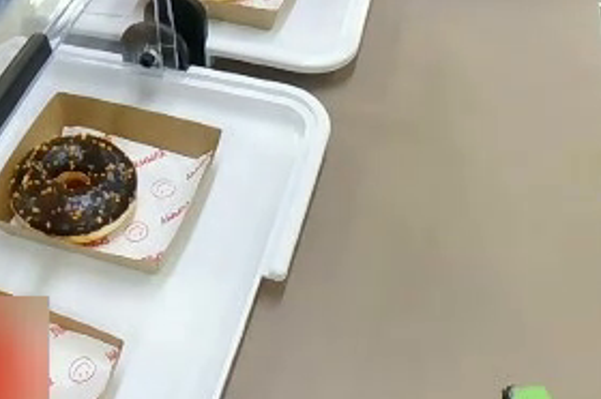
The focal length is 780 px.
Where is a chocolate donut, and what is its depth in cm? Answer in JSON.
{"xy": [74, 194], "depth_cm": 54.0}
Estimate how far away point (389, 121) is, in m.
0.63
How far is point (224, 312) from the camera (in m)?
0.51
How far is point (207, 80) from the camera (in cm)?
62.4
